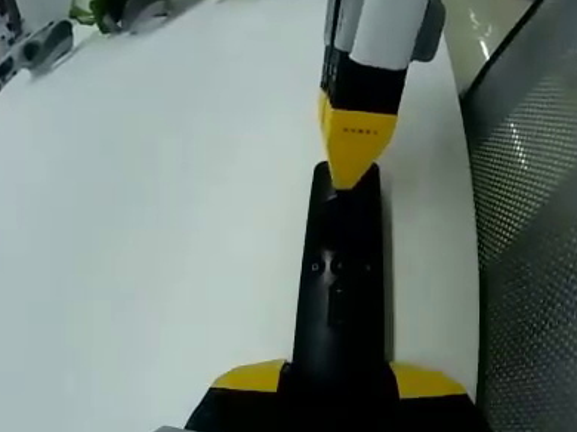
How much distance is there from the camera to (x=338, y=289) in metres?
0.115

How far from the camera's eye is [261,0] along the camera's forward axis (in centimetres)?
41.9

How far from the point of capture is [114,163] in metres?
0.227

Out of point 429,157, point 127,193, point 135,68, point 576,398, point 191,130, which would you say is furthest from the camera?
point 135,68

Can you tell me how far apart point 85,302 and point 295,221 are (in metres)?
0.142

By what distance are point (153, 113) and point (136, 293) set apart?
0.173 m

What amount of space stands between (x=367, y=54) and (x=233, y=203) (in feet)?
0.384

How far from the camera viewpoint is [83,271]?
17.2 cm

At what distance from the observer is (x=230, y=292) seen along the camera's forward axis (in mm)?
151

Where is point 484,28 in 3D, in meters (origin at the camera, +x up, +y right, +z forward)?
(1.320, 1.309, 1.567)

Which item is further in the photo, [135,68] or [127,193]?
[135,68]

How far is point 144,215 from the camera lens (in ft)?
0.622

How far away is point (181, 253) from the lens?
16.9 cm

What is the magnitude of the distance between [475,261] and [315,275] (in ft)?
0.281

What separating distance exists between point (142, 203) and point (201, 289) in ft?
0.267

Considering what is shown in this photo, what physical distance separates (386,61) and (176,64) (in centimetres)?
29.9

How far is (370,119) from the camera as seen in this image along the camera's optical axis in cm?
11.4

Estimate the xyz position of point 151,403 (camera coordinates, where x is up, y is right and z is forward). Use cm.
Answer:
(-9.0, -7.1, 12.3)

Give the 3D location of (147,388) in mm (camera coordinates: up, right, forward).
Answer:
(-84, -74, 127)

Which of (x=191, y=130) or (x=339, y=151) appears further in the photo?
(x=191, y=130)

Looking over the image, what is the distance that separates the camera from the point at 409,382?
8.6 centimetres

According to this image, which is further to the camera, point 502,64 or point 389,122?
point 502,64

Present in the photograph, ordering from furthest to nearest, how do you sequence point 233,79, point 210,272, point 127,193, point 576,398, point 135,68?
point 135,68 > point 233,79 > point 127,193 > point 210,272 > point 576,398
